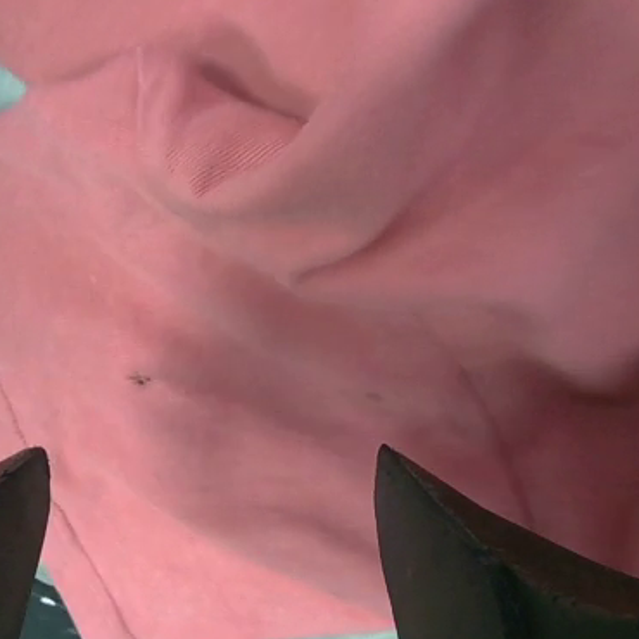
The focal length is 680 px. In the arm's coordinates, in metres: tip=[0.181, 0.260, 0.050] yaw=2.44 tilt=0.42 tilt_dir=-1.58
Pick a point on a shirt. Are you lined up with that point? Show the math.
Shirt: at (237, 368)
Where the gripper would land: (251, 385)
Offset right in the image: about -0.004 m
Offset up in the image: about 0.005 m
Image right, in the arm's axes = (cos(yaw), sin(yaw)) = (cos(2.44), sin(2.44)) = (-0.764, 0.645)
Image up, in the arm's axes = (-sin(yaw), cos(yaw)) = (-0.645, -0.764)
Move = offset right * image right + offset up * image up = -0.004 * (-0.764, 0.645) + 0.005 * (-0.645, -0.764) = (0.000, -0.006) m
Target = tip + move = (0.181, 0.260) + (0.000, -0.006) = (0.181, 0.254) m
Distance to move = sqrt(0.000^2 + (-0.006)^2) = 0.006 m
Lined up (within 0.02 m)? 0.006 < 0.02, so yes
